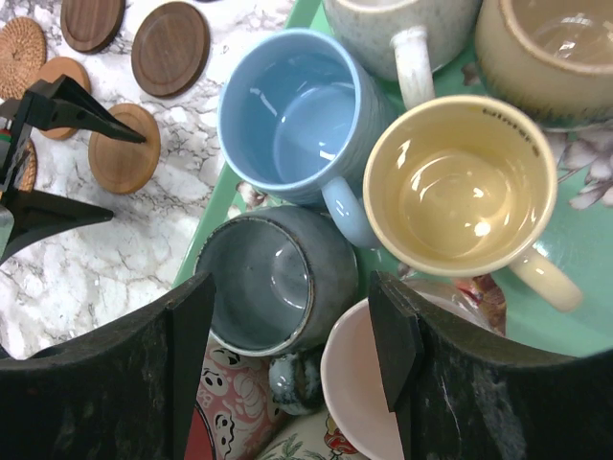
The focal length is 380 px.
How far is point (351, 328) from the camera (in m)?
0.197
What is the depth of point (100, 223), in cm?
38.9
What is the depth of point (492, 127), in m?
0.178
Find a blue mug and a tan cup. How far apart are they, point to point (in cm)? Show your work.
Blue mug: pixel (303, 114), depth ≈ 28.9 cm
Tan cup: pixel (461, 179), depth ≈ 24.7 cm
Gap across the image ≈ 11.8 cm
Depth gap = 28.9 - 24.7 = 4.2 cm
Total distance = √(gap across the image² + depth gap²) = √(11.8² + 4.2²) = 12.5 cm
